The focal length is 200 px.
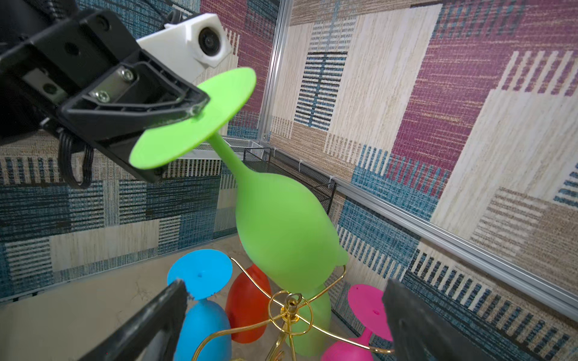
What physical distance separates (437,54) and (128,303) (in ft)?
3.040

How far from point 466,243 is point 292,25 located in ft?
2.594

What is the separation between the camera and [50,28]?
0.122 meters

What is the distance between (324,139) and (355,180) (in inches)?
6.31

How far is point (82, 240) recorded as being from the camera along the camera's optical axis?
587 millimetres

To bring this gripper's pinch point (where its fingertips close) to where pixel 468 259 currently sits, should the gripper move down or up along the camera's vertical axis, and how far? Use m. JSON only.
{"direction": "down", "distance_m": 0.095}

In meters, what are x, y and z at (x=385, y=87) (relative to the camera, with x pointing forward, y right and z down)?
(0.516, 0.253, -0.214)

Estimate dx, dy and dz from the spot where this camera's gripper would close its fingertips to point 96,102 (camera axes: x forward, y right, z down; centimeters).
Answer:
(2.8, -11.3, -9.3)

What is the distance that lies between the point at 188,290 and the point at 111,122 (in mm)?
186

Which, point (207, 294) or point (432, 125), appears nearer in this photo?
point (207, 294)

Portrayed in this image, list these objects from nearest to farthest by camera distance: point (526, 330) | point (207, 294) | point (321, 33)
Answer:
point (207, 294)
point (526, 330)
point (321, 33)

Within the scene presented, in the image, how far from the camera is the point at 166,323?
80mm

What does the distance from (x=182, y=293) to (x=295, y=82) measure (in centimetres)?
74.8

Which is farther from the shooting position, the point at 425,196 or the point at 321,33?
the point at 321,33

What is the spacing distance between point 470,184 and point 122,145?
568 millimetres

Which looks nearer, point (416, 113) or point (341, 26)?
point (416, 113)

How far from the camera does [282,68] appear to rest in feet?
2.558

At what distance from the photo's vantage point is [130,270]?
2.046 feet

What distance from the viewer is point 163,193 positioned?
27.37 inches

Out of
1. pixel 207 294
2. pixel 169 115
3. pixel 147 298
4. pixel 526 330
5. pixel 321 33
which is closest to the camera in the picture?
pixel 169 115

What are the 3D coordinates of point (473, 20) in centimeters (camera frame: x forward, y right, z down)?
(39.1, 36.1, -28.4)

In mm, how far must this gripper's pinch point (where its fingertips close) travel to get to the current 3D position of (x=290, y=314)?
181

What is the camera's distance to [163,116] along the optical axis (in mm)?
117

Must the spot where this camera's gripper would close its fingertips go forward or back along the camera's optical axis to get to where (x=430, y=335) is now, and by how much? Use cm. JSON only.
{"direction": "back", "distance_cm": 2.8}

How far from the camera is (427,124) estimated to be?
46.1cm

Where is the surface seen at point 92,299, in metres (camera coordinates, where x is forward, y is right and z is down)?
(0.520, -0.496, 0.291)

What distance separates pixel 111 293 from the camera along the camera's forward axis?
543 millimetres
